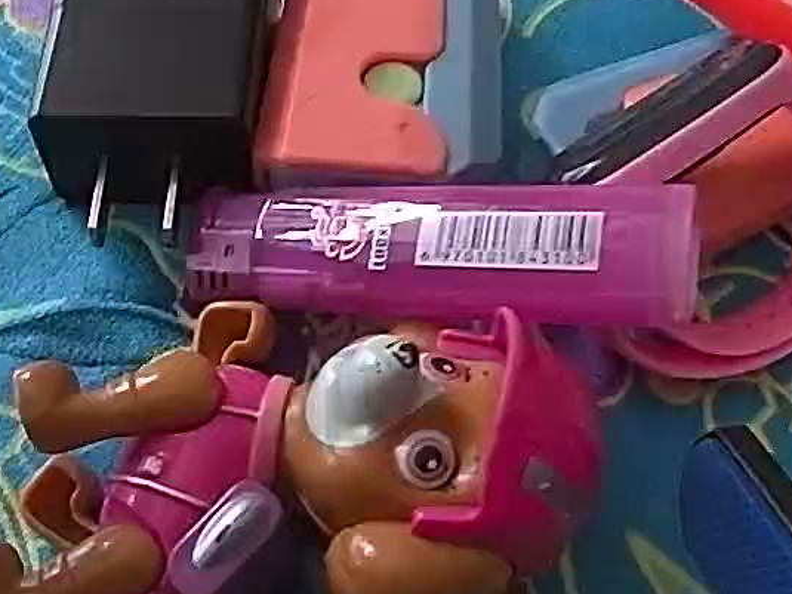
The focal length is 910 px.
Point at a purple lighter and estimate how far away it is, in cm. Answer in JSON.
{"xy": [558, 255], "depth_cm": 11.7}
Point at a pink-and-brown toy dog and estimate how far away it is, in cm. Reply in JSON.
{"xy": [444, 461], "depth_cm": 10.5}
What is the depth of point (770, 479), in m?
0.093
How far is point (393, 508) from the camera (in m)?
0.104
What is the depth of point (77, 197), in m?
0.161
